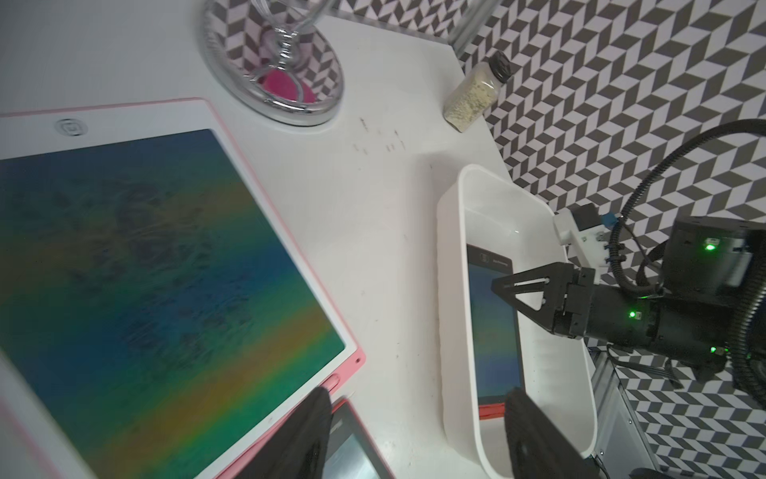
If a robot asked for the item further left, in the camera's view, chose wrongly, which did it take, the small spice bottle @ <477, 92> or the tablet @ <174, 330>? Return JSON.
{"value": "the small spice bottle"}

If the photo is flipped horizontally, on which side of the small spice bottle @ <477, 92> would the tablet @ <174, 330> appear: right or left? Return JSON.
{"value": "right"}

